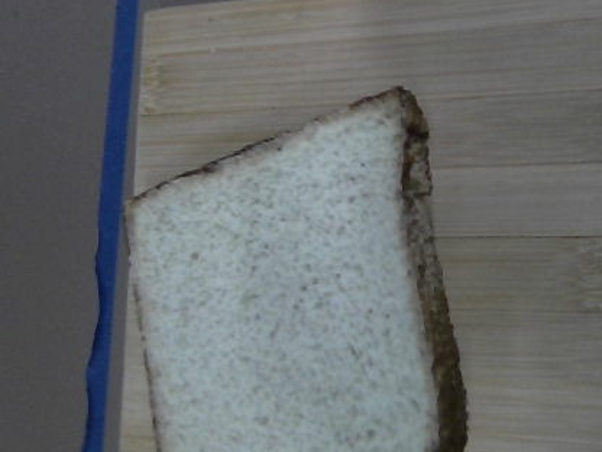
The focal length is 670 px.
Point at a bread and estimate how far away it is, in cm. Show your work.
Location: (307, 387)
Edges: (147, 355), (447, 312)
Size in pixels = √((447 − 147)² + (355 − 312)²) = 303 px
Real size ≈ 7.6 cm
Depth = focal length × real size / size in pixels = 670 × 7.6 / 303 = 16.8 cm
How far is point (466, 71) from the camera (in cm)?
22.0
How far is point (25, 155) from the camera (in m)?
0.276
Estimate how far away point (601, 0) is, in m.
0.212
